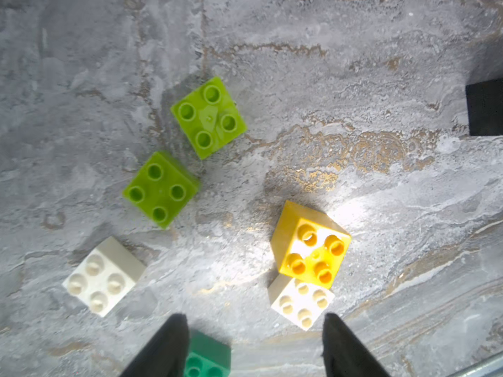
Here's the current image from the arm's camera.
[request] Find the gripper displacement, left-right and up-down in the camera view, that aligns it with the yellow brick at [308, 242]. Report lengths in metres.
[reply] 0.028 meters to the right; 0.009 meters up
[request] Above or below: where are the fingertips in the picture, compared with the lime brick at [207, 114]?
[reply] below
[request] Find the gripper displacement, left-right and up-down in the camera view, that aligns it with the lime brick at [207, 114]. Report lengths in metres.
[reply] 0.027 meters to the left; 0.066 meters up
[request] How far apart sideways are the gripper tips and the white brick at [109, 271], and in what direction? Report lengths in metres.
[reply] 0.090 meters to the left
